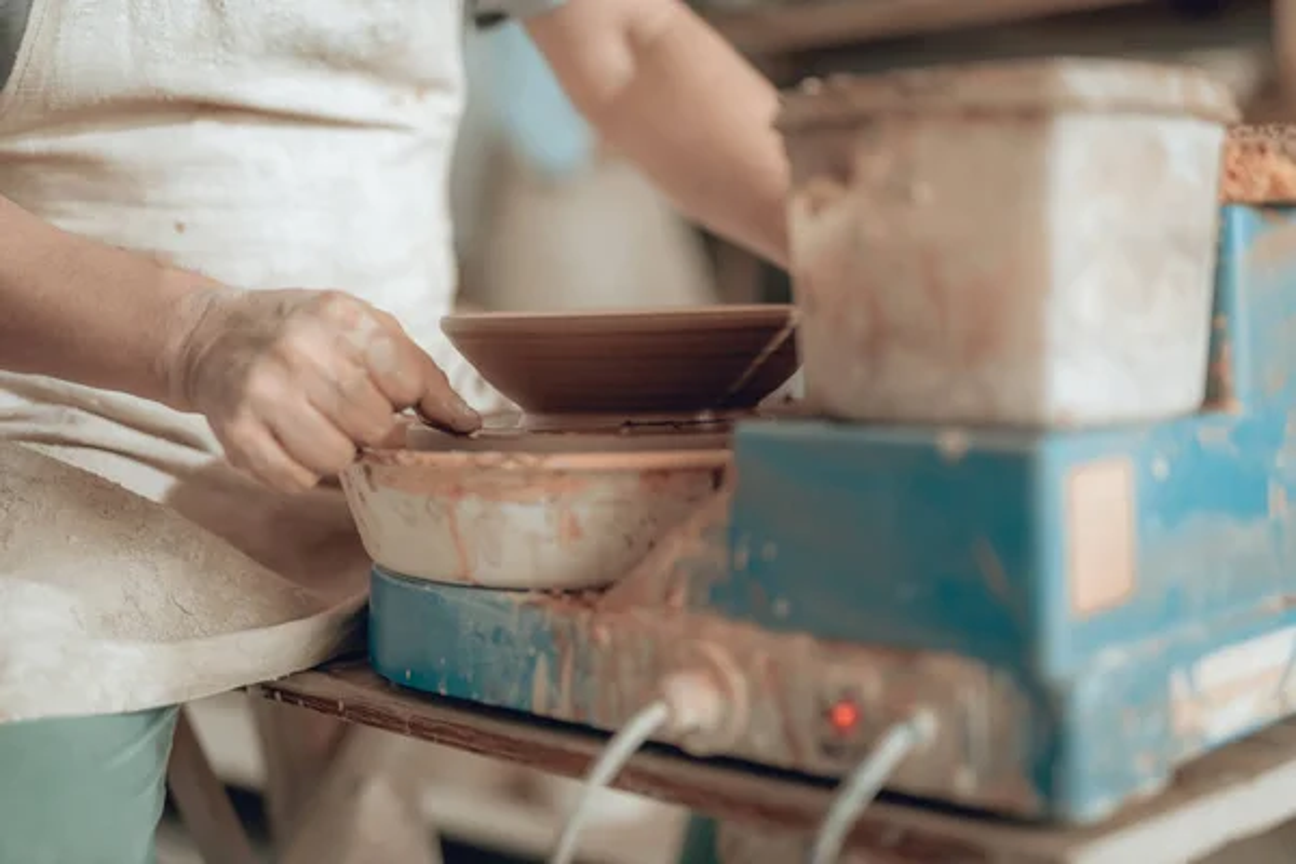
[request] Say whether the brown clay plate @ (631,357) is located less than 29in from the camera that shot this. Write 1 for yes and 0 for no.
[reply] 0
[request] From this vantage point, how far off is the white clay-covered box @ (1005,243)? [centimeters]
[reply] Roughly 94.6cm
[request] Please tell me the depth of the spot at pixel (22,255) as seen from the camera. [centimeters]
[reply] Roughly 122.6cm
